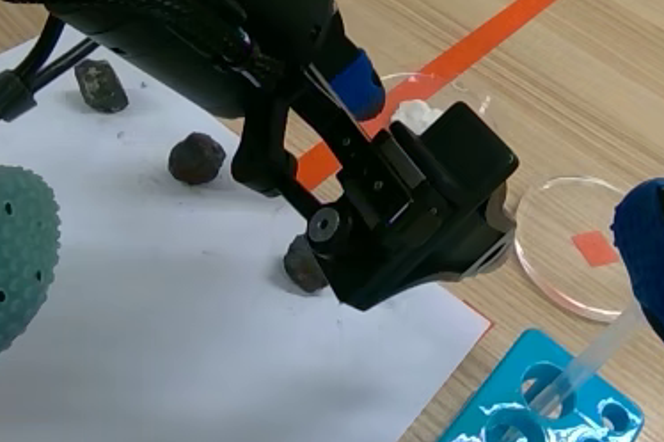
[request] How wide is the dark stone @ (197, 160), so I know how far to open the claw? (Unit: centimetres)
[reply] around 2.7 centimetres
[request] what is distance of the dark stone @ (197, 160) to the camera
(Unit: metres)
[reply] around 0.344 metres
